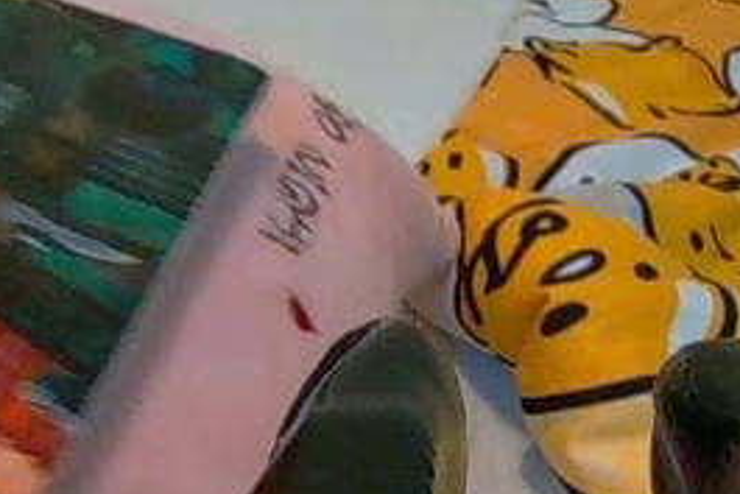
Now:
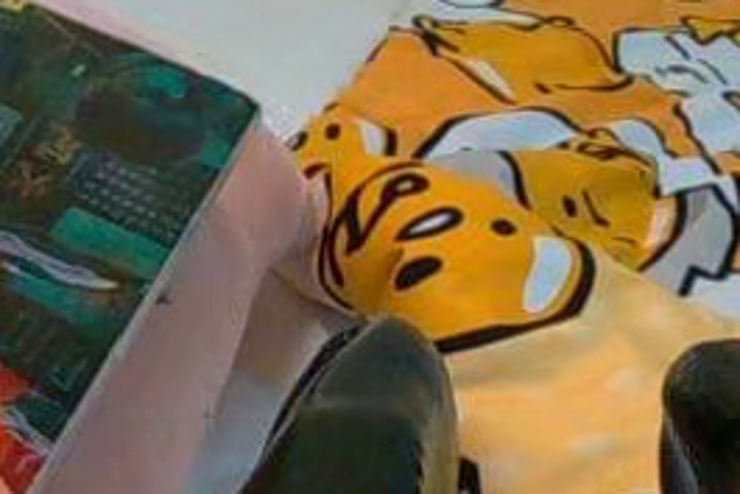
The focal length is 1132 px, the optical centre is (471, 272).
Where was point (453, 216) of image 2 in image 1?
[596, 259]
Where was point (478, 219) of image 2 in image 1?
[621, 262]
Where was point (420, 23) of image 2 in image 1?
[531, 44]
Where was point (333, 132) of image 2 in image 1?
[455, 162]
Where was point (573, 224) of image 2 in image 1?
[702, 260]
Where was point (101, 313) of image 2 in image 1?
moved
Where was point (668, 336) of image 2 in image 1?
out of view
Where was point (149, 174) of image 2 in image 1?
moved
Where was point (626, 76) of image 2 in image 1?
out of view
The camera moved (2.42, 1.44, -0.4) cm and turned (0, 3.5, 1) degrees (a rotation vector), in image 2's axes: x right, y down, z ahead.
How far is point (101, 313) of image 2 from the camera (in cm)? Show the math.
Same point in image 1: it moved, so can't triangulate
Depth by eye ≈ 22.2 cm
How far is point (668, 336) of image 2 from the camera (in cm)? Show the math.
Same point in image 1: out of view, so can't triangulate
Depth by eye ≈ 38.5 cm
